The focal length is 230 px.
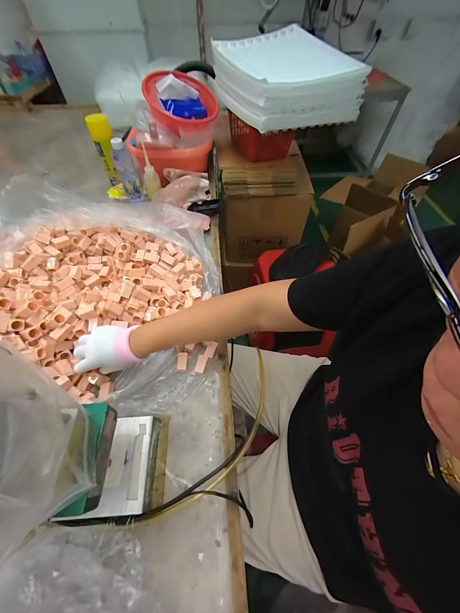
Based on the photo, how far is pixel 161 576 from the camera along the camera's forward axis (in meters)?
0.31

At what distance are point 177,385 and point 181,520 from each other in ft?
0.65

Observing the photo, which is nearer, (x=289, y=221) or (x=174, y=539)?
(x=174, y=539)

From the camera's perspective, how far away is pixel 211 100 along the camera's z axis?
2.522 feet

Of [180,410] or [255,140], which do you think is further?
[255,140]

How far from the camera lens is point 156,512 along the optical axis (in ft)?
1.09

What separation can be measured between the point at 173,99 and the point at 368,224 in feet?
2.92

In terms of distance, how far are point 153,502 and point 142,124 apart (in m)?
0.92

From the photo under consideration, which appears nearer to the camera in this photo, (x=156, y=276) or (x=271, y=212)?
(x=156, y=276)

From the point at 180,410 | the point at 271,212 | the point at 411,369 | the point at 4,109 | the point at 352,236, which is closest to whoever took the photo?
the point at 411,369

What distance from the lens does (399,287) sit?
223 millimetres

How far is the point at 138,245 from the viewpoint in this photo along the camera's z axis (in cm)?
59.5

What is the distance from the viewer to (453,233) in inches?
68.34

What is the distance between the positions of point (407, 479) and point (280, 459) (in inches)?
11.52

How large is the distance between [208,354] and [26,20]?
7.625ft

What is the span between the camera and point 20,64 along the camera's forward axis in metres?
1.54

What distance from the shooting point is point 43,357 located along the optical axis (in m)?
0.42

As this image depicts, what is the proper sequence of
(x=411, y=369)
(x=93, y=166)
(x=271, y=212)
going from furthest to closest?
1. (x=93, y=166)
2. (x=271, y=212)
3. (x=411, y=369)

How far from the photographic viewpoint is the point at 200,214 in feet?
2.32

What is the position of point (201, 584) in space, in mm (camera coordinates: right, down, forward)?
(-38, 369, 310)

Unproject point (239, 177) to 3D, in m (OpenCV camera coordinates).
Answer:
(0.032, -0.430, 0.777)

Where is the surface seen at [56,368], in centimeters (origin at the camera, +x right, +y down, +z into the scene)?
(-32.1, 11.6, 43.3)

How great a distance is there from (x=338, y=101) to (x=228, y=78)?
317mm
